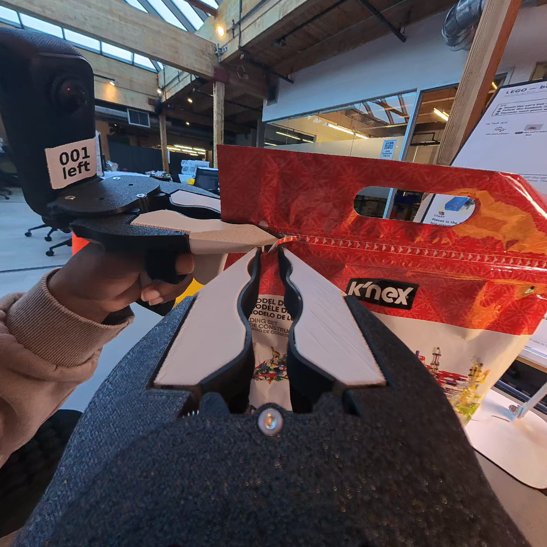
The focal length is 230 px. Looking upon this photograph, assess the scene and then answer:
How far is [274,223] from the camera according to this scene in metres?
0.16

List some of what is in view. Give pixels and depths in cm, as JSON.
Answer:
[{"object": "upright red-and-white printed plastic pouch", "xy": [414, 266], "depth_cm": 15.6}]

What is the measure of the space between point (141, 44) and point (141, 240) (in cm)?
599.9

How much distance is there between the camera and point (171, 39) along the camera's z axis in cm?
421.8

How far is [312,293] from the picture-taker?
97 millimetres

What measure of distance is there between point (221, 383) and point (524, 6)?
4440mm

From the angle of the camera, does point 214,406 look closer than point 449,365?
Yes

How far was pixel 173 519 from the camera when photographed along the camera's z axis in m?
0.04

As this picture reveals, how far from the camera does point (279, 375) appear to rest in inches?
8.43

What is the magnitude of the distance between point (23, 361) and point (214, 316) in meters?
0.21

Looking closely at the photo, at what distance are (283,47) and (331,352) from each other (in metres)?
6.25

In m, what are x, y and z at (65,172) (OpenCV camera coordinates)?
(-0.144, -0.070, 0.159)

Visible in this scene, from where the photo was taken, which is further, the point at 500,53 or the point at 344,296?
the point at 500,53

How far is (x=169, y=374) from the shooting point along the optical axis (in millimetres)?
65

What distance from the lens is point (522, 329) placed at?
16.7 centimetres

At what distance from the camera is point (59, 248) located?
110.28 inches

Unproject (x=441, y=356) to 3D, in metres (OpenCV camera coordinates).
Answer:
(0.133, 0.066, 0.182)

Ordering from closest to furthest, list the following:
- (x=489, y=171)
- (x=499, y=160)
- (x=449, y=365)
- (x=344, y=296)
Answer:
(x=344, y=296) → (x=489, y=171) → (x=449, y=365) → (x=499, y=160)
